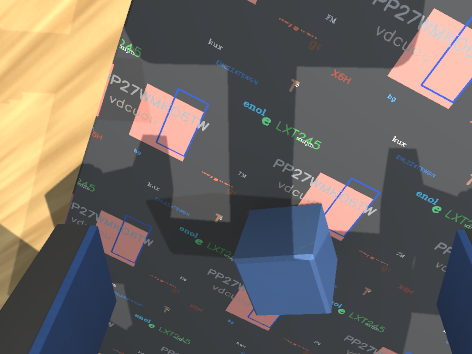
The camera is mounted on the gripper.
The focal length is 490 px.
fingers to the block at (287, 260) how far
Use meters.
I'd put it at 0.055 m.
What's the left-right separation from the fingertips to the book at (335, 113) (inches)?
Looks like 0.6 in to the right.
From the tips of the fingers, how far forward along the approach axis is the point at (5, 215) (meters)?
0.101 m.
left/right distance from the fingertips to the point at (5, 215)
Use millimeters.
About 121 mm to the left.
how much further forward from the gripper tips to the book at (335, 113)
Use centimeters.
About 6.1 cm along the axis.
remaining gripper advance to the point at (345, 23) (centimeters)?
The point at (345, 23) is 6.2 cm ahead.
